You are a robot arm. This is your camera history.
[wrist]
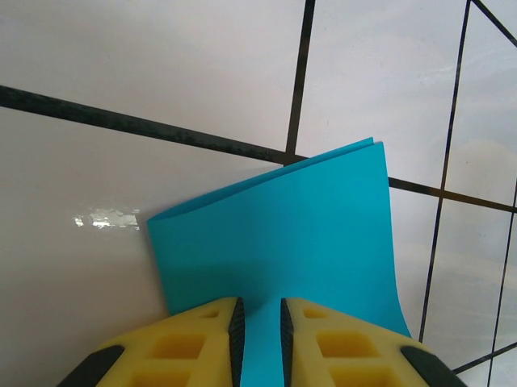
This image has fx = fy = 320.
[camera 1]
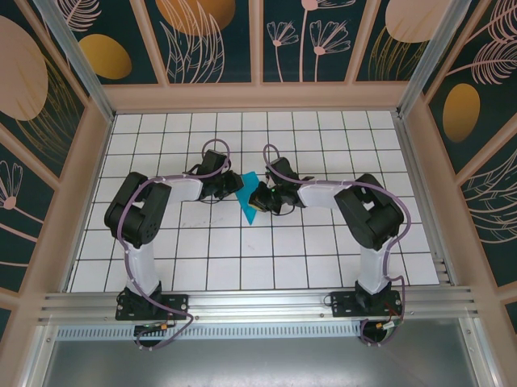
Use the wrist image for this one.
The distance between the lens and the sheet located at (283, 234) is ten centimetres.
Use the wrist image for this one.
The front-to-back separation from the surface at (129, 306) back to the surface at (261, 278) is two centimetres.
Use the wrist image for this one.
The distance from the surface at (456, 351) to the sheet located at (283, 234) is sixteen centimetres.
